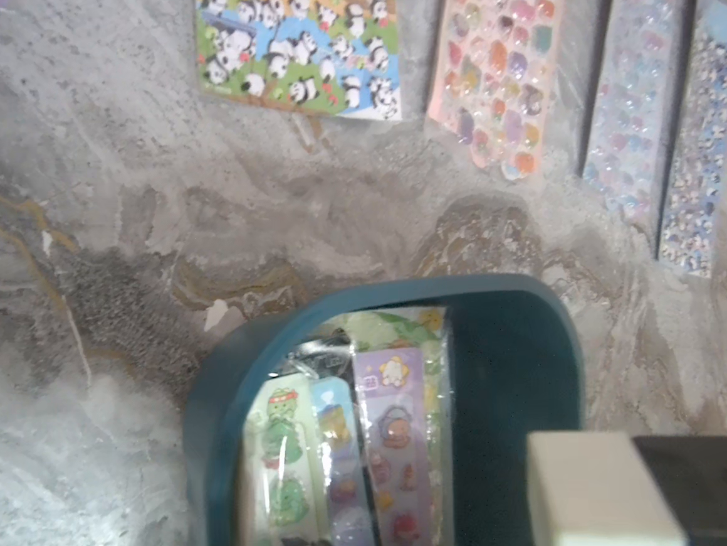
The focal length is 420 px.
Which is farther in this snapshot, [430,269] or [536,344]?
[430,269]

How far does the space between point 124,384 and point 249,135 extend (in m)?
0.100

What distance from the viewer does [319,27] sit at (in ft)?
0.612

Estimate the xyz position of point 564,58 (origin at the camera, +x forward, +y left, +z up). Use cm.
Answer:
(30.6, -11.8, 12.0)

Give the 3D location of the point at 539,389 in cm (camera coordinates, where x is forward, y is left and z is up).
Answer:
(19.7, -7.3, -4.8)

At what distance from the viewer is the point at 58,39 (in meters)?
0.124

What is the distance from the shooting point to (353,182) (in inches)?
7.82

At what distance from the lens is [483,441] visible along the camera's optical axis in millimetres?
210

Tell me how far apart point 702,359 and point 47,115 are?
1.778 ft

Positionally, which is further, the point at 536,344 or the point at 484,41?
the point at 484,41

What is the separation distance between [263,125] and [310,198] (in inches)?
1.32

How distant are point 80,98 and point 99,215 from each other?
35 millimetres

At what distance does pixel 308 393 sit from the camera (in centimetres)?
16.0

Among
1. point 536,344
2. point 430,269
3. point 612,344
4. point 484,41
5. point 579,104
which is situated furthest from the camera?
point 612,344

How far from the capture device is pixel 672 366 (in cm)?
41.9

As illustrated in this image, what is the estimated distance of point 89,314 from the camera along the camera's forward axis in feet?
0.413

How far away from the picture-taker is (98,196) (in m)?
0.130

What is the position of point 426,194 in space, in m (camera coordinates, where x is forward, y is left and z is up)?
(0.228, -0.029, 0.035)

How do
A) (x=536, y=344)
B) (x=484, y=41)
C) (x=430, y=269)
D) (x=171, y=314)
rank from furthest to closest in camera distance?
(x=484, y=41) > (x=430, y=269) > (x=536, y=344) > (x=171, y=314)

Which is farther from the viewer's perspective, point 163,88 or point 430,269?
point 430,269

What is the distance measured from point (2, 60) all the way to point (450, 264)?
8.05 inches

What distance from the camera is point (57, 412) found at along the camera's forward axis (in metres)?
0.118

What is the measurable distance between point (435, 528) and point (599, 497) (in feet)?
0.408
